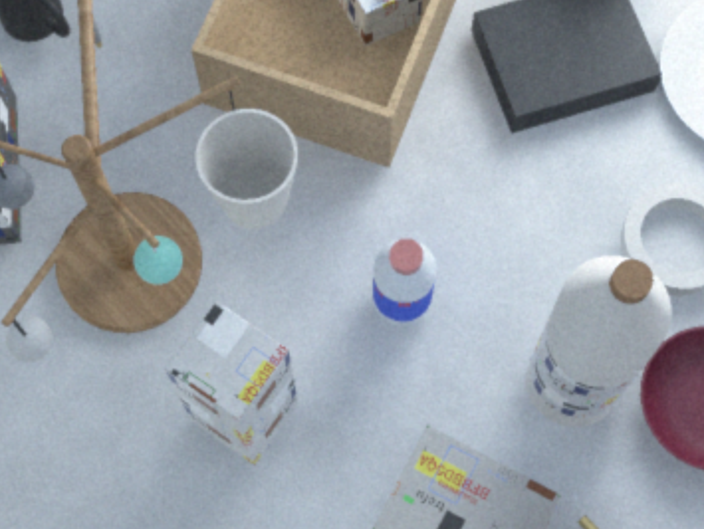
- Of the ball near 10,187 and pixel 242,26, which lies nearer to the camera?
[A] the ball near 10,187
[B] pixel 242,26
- A
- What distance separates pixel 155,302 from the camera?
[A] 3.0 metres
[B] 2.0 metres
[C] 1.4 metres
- C
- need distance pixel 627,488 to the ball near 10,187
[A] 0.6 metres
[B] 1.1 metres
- A
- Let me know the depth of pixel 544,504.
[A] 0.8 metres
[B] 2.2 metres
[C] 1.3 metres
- C
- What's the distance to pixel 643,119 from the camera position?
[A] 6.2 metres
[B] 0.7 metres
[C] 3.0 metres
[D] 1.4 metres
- D
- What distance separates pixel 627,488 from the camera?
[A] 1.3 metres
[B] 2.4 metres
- A
